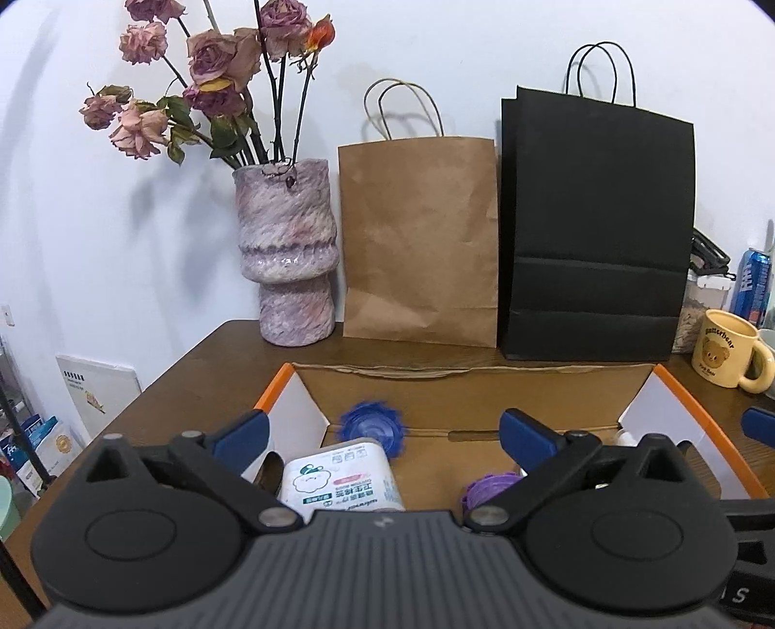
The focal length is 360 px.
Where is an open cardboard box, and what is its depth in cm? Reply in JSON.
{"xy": [465, 402], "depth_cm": 29.4}
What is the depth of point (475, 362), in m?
0.435
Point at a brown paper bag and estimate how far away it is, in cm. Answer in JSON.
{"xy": [419, 237], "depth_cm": 44.7}
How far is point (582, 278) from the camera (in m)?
0.385
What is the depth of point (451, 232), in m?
0.436
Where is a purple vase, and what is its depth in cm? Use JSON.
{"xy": [288, 257], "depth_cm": 42.3}
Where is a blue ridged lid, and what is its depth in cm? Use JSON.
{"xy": [371, 426], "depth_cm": 27.7}
